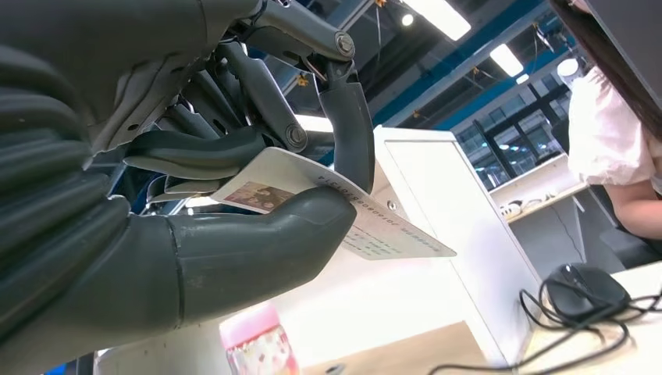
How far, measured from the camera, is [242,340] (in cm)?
36.1

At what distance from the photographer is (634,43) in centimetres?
20.1

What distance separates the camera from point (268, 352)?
14.15 inches

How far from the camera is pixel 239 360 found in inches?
14.01
